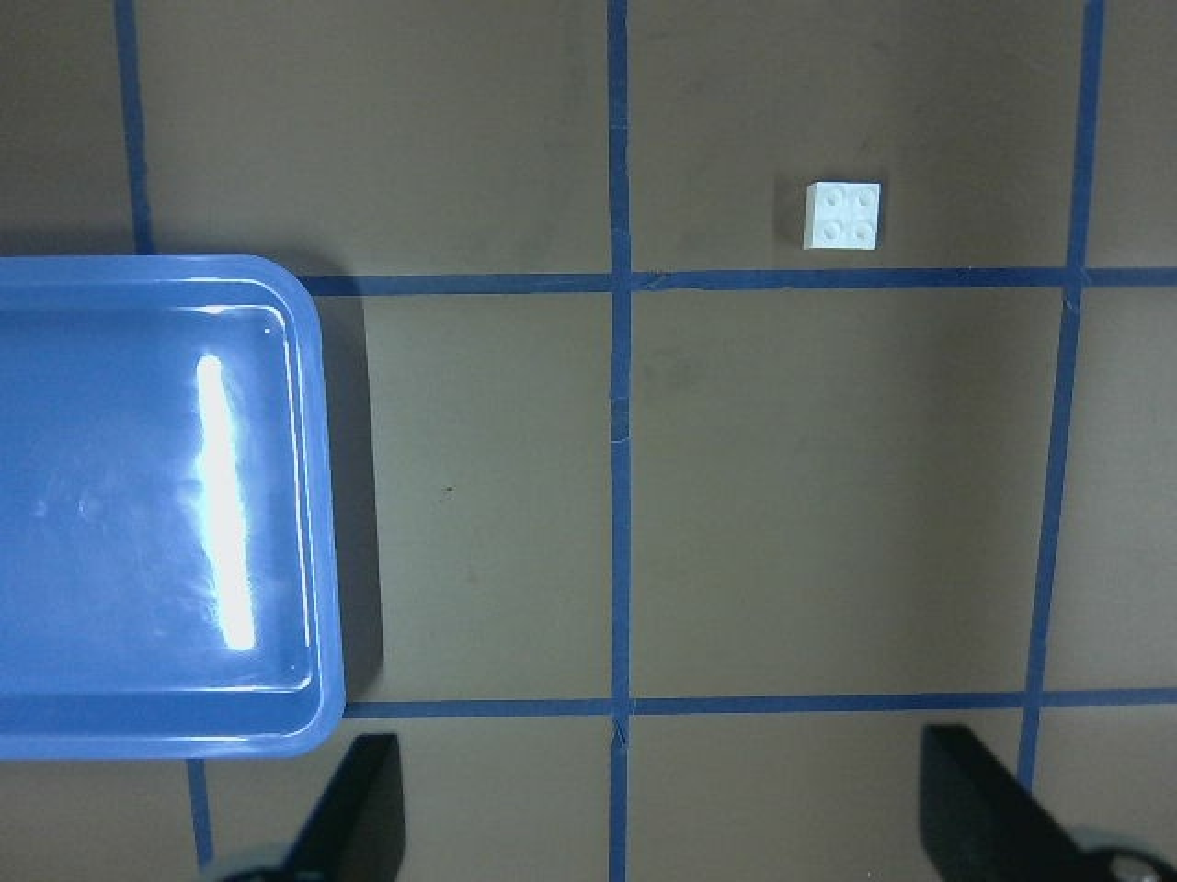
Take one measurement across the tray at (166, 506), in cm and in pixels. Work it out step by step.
Real size: about 26.4 cm
Opposite edges: (172, 256), (172, 757)
Size in the image = 757 - 256 = 501 px
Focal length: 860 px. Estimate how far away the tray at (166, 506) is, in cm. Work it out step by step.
Depth = focal length * real size / size in the image = 860 * 26.4 / 501 = 45.3 cm
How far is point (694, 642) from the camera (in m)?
0.48
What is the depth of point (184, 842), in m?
0.50
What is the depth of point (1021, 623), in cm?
48.3
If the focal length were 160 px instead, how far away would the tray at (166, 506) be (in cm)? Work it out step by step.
Depth = focal length * real size / size in the image = 160 * 26.4 / 501 = 8.4 cm
